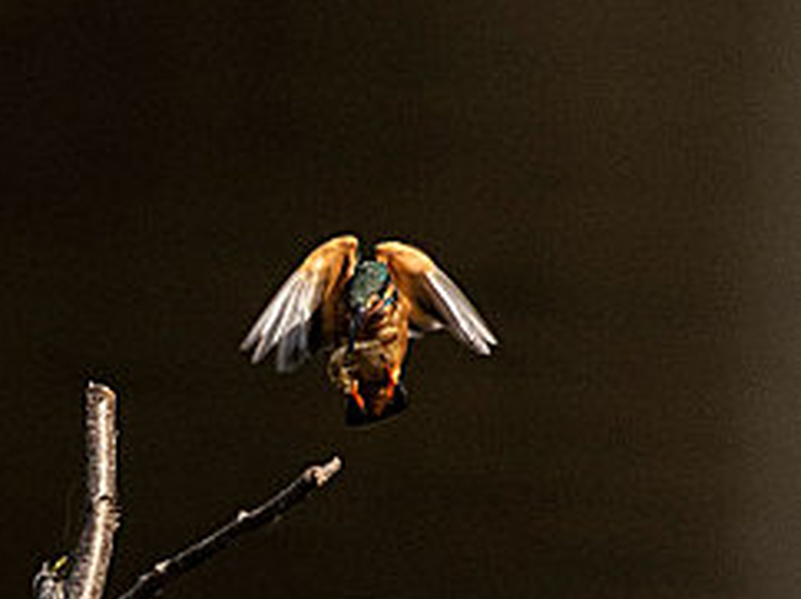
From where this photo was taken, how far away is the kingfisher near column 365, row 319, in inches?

63.5 inches

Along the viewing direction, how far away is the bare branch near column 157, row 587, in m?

1.692 metres

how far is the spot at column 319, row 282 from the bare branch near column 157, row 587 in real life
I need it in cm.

17.7 centimetres

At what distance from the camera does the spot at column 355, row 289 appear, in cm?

162.5 centimetres

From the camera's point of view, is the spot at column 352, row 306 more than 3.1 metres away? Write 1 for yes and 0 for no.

0

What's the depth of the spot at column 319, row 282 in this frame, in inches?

65.3 inches

